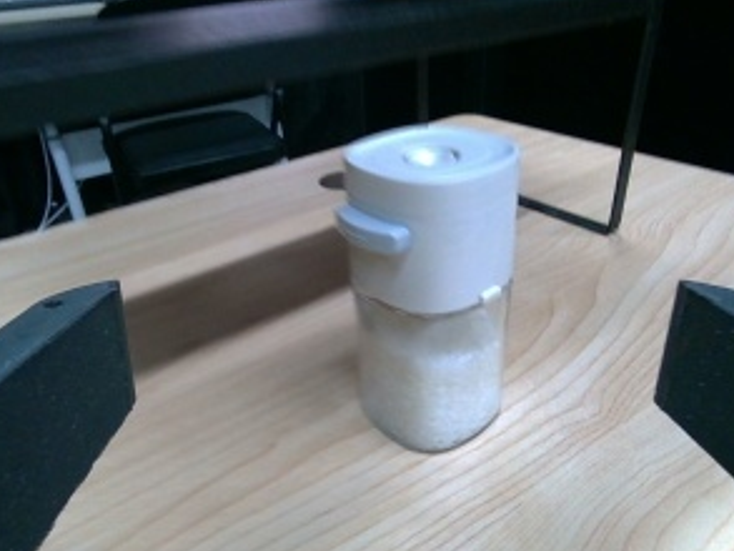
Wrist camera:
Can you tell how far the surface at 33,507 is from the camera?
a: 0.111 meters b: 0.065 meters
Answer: b
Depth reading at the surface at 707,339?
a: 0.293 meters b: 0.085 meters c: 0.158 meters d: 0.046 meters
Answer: b
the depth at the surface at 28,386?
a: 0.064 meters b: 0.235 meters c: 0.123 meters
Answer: a
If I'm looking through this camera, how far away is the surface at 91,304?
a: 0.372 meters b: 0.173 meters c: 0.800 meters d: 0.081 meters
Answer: d
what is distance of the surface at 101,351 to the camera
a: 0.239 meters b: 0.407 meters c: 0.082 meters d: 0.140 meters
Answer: c
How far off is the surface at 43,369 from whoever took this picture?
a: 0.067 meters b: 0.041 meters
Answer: a
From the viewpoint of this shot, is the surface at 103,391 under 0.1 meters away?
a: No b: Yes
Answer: b
